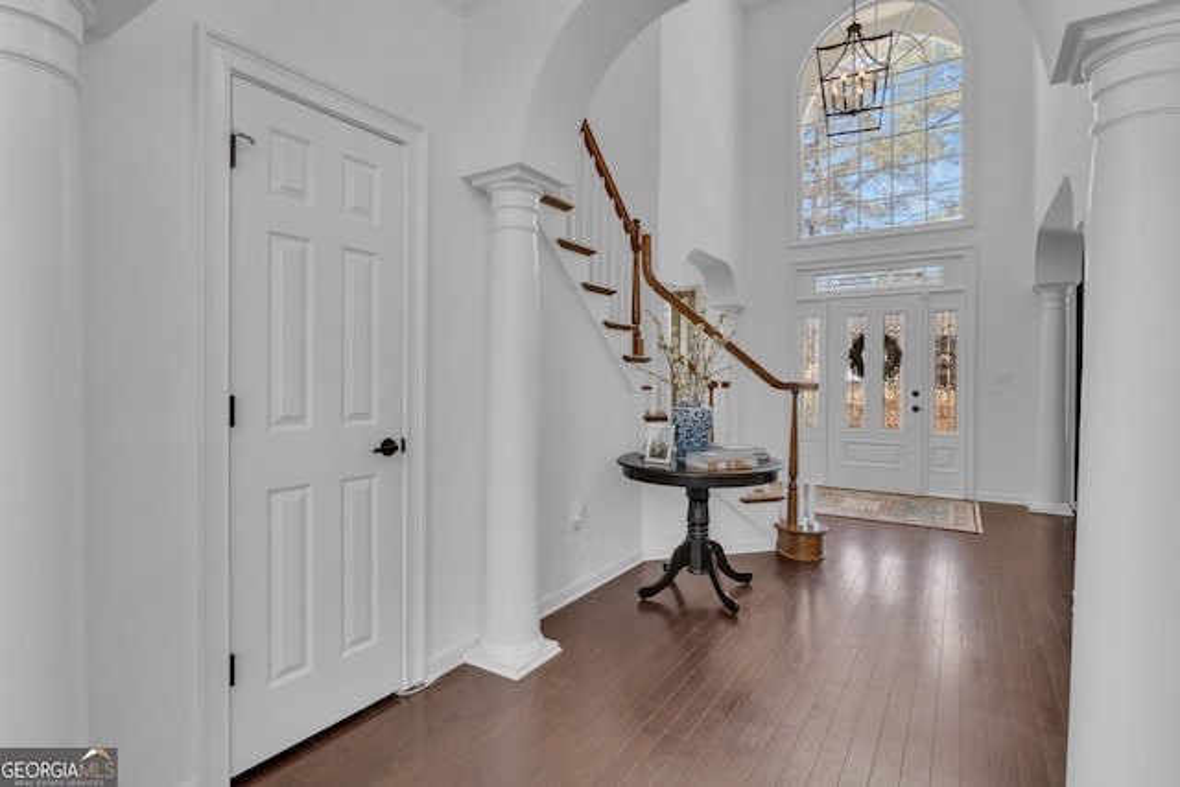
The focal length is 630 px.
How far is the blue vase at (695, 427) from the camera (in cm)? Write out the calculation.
Edge pixels: (684, 401), (684, 458)
Actual span: about 30.5 cm
Span in the image = 458 - 401 = 57 px
Distance = focal length * actual span / span in the image = 630 * 30.5 / 57 = 337.1 cm
